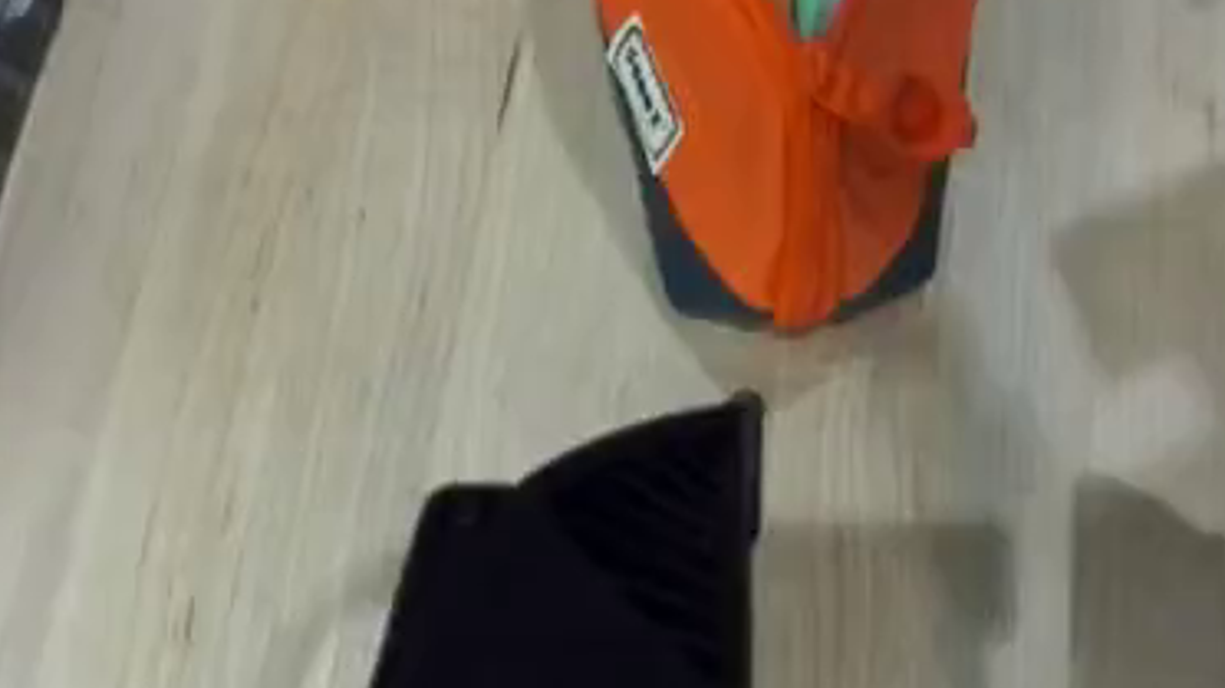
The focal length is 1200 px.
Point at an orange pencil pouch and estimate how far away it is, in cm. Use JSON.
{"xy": [798, 130], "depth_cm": 26.8}
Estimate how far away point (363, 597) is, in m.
0.323
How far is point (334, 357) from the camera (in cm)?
33.9
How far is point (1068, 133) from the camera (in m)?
0.362
